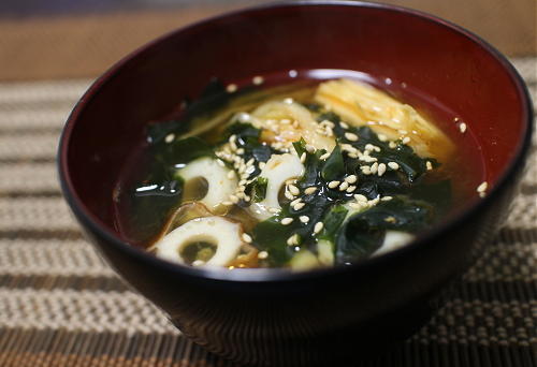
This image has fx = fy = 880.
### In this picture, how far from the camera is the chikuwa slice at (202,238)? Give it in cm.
21.6

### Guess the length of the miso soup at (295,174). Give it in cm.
9.4

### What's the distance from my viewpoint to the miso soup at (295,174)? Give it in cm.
22.6

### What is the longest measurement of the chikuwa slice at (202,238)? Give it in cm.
2.1

